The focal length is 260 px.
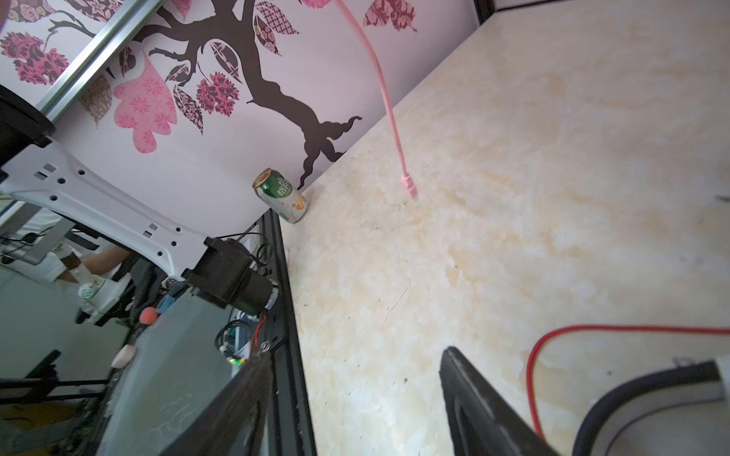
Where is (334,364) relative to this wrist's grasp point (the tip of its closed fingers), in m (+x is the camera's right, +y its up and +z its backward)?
(-0.023, -0.121, -0.221)

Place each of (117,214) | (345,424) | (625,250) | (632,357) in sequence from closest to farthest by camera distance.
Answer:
(632,357) → (625,250) → (345,424) → (117,214)

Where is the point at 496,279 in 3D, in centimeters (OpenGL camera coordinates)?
(14.6, -6.1, -26.2)

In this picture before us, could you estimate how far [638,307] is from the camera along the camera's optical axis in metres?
0.191

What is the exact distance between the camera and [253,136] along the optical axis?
629 mm

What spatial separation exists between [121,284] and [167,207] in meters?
0.681

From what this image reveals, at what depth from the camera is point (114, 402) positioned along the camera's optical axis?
0.585m

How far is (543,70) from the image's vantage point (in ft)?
1.308

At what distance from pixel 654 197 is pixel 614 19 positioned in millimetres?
316

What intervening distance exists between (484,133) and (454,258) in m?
0.209

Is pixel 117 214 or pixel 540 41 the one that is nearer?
pixel 117 214

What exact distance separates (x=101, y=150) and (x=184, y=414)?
1.713 ft

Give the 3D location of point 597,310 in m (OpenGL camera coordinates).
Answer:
(0.194, -0.070, -0.203)

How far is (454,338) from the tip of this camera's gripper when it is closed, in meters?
0.197

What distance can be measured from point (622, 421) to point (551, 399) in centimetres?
4.1

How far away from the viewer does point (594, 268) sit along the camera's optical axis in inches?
8.67

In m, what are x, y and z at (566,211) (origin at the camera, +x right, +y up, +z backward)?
(0.216, 0.004, -0.260)

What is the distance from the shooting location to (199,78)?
0.543 m

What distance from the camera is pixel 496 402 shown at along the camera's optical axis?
2.60 inches

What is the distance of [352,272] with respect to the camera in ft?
1.273

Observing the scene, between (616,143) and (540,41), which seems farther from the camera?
(540,41)

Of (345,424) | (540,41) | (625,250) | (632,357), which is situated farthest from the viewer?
(540,41)

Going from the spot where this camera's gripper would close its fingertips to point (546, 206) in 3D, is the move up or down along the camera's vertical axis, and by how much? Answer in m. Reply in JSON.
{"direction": "up", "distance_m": 0.059}

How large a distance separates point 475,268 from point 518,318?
6.1cm

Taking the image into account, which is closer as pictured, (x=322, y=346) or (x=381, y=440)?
(x=381, y=440)

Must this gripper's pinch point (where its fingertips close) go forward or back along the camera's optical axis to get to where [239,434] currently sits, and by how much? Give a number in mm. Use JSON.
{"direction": "back", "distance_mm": 21}

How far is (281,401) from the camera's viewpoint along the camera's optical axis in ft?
1.072
